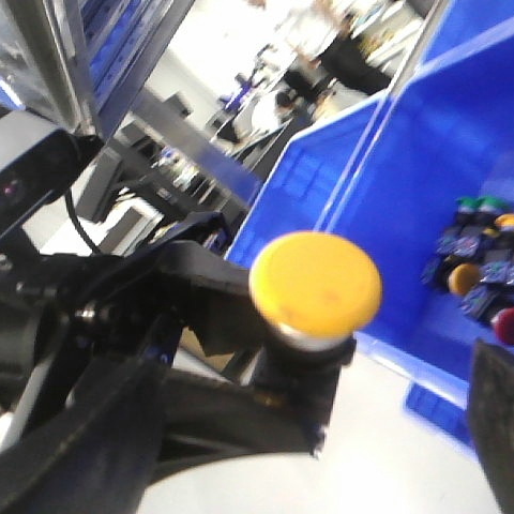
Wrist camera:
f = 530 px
The width of the yellow button located at (315, 284) is 0.04 m.
The distance between the camera and the yellow button located at (315, 284) comes out to 0.14 m.
